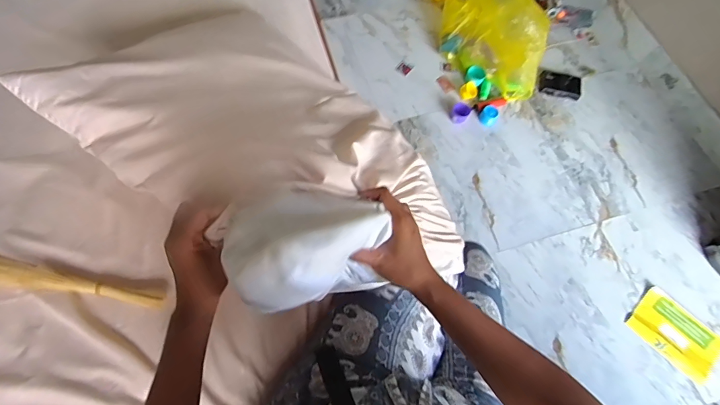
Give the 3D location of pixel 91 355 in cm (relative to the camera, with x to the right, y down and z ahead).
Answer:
(-36.8, 20.9, 53.3)

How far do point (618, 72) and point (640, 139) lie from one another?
25.9cm

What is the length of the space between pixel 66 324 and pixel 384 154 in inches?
19.67

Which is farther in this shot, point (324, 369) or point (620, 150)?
point (620, 150)

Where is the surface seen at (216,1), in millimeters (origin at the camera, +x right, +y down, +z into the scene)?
(-285, -397, 754)

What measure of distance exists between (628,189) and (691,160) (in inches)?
8.85

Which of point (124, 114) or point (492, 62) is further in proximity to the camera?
point (492, 62)

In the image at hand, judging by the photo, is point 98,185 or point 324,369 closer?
point 324,369

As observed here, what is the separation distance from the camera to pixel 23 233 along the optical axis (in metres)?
0.58

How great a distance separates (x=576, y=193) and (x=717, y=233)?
0.38 meters

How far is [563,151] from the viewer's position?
1.29m

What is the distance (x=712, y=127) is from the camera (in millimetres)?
1287

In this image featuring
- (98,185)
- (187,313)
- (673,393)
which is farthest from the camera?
(673,393)

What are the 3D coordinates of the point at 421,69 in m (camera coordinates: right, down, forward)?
(0.205, -0.454, 1.371)

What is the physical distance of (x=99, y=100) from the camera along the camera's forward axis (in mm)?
479

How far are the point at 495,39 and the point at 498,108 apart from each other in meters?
0.21

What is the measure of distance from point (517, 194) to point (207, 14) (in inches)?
37.99

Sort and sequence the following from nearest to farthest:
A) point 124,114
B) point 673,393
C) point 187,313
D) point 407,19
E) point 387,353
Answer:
point 187,313, point 124,114, point 387,353, point 673,393, point 407,19

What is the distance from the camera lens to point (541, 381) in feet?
1.40

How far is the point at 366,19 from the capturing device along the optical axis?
1435mm

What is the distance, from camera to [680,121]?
1.32m

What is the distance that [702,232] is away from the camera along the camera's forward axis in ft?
4.02

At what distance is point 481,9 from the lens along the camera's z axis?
50.35 inches
